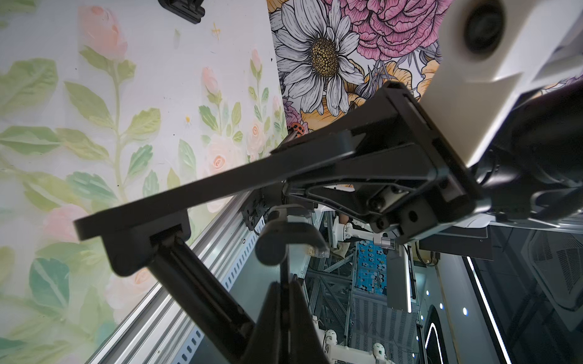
[INFO] real distance the spot at pixel 506,58 to the spot at pixel 131,209: 6.0 inches
[INFO] distant one of the spot at pixel 131,209, the spot at pixel 100,347: the spot at pixel 100,347
[INFO] which nearer the spot at pixel 299,19 or the spot at pixel 307,313: the spot at pixel 307,313
[INFO] depth reading for the spot at pixel 467,182: 4.6 inches
[INFO] the spot at pixel 318,62 camera depth: 25.2 inches
[INFO] lens-to-spot at pixel 506,58 distance: 3.1 inches
[INFO] est. distance the spot at pixel 100,347 to the spot at pixel 318,62: 28.6 inches
